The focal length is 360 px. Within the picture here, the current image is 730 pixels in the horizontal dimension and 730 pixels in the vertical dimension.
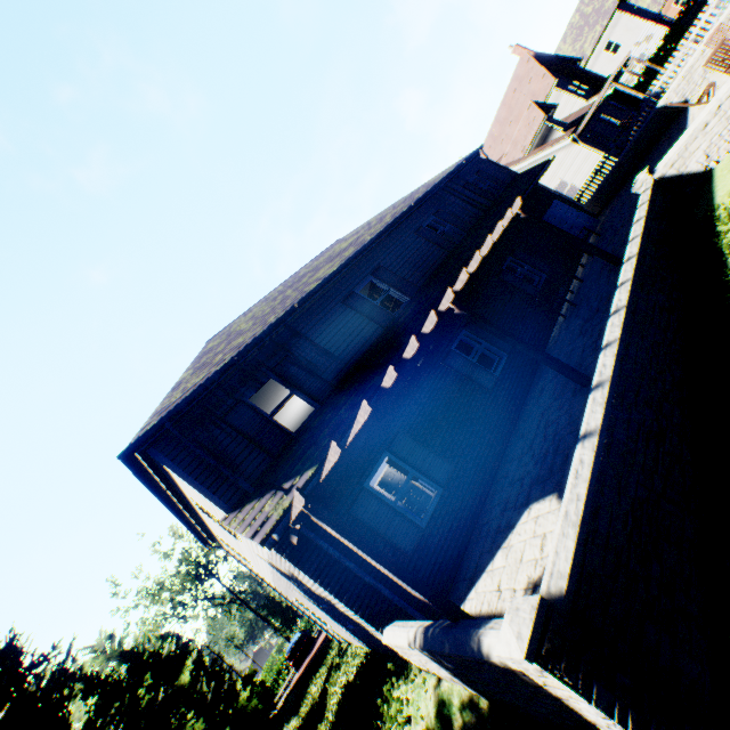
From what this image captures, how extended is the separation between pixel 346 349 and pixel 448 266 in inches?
199

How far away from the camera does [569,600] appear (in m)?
2.83

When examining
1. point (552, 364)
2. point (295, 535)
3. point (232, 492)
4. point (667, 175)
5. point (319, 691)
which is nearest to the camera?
point (295, 535)

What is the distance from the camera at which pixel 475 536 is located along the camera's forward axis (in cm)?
778

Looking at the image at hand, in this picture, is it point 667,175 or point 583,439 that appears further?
point 667,175

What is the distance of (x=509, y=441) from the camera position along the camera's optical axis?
374 inches

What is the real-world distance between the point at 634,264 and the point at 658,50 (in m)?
46.3

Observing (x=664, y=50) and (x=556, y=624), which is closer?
(x=556, y=624)

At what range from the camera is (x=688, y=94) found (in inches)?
545

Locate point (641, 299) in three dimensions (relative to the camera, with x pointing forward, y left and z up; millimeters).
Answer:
(5426, -4112, 975)

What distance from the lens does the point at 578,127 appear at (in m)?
23.7

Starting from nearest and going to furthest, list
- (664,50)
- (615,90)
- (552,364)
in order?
(552,364) → (615,90) → (664,50)

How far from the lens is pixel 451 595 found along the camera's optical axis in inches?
279

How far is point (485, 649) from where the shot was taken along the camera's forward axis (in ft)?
11.0

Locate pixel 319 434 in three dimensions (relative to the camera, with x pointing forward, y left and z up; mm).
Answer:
(7930, 979, -1499)

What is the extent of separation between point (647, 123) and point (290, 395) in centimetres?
1806

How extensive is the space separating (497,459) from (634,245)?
5.44 meters

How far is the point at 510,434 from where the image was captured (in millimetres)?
9688

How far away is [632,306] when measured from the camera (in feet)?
17.3

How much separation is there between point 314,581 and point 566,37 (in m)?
61.5

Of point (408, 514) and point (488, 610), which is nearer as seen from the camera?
point (488, 610)

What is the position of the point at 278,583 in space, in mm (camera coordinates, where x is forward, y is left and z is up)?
(12422, 2931, -7434)

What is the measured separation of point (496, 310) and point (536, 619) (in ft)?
35.9
